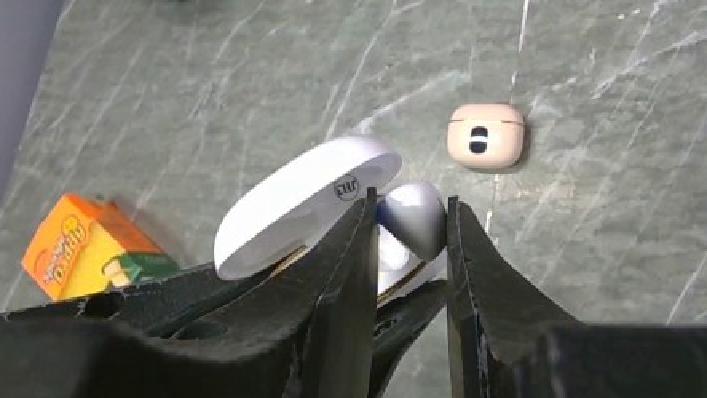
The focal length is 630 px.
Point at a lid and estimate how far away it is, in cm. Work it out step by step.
Pixel: (292, 206)
Opposite edges: (217, 269), (377, 141)
Size in pixels = sqrt((377 - 217)^2 + (269 - 141)^2) = 205 px
Real size ≈ 5.0 cm
Depth = focal length * real size / size in pixels = 630 * 5.0 / 205 = 15.4 cm
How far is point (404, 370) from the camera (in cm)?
43.5
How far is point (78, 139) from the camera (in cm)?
60.6
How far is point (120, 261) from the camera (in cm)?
48.7
